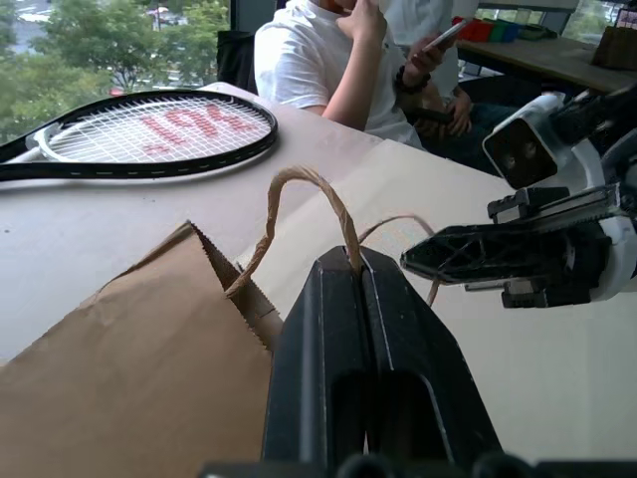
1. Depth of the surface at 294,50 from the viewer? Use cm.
About 79.1 cm
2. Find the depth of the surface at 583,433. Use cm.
About 27.2 cm
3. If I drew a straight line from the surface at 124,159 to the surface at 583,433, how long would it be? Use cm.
About 49.6 cm
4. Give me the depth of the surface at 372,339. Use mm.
About 65 mm
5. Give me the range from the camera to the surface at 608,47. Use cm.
About 109.5 cm
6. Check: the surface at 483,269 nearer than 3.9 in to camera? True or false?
False
